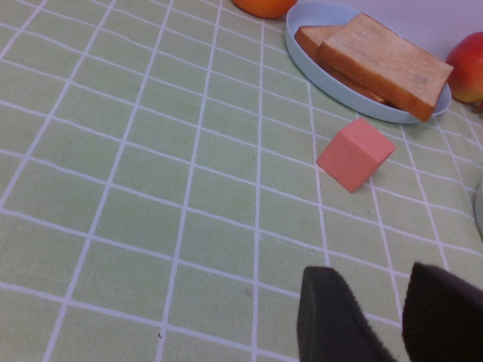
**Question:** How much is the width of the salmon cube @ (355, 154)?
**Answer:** 2 in.

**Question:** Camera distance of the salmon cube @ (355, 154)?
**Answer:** 13 in.

